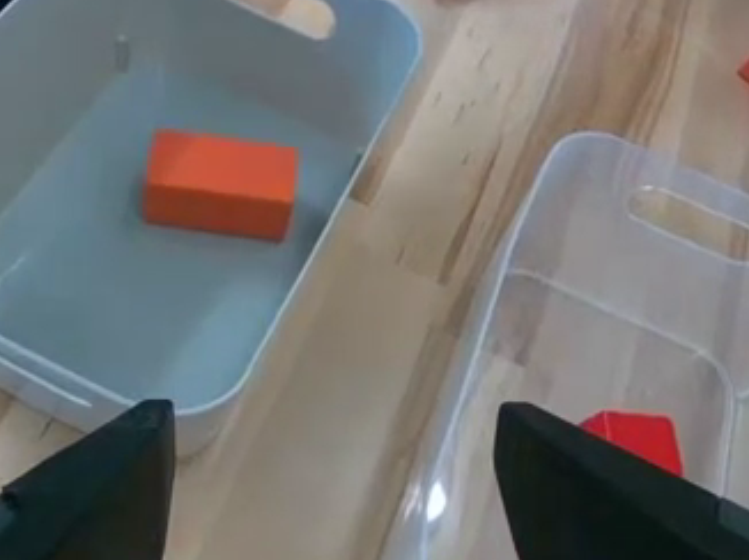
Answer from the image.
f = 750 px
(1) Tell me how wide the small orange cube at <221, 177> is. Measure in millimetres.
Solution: 39 mm
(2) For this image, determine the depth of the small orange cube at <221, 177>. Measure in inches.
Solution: 12.0 in
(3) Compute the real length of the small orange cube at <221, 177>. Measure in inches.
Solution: 2.4 in
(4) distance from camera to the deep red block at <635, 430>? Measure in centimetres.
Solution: 28.0 cm
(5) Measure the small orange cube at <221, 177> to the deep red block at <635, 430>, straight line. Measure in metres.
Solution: 0.189 m
